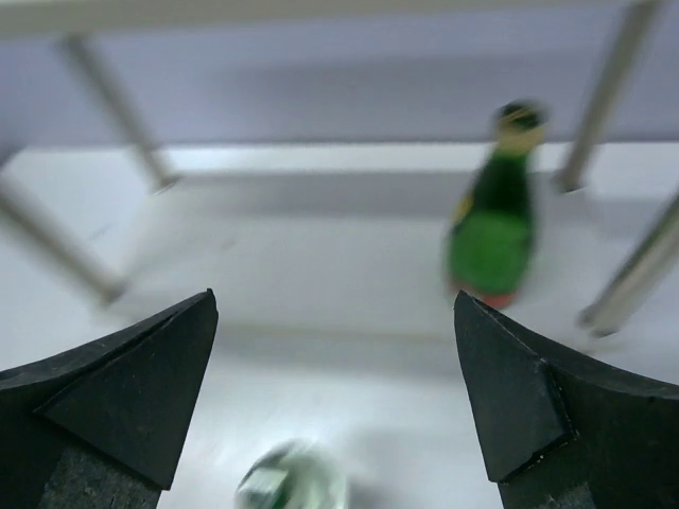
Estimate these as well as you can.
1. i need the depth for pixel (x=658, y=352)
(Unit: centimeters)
~38.7 centimeters
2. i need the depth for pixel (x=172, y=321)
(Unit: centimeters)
~11.5 centimeters
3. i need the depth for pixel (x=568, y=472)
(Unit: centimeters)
~7.1 centimeters
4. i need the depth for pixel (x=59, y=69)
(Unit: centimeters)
~55.5 centimeters
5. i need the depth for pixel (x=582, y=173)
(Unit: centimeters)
~41.2 centimeters
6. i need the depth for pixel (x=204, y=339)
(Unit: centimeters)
~13.8 centimeters
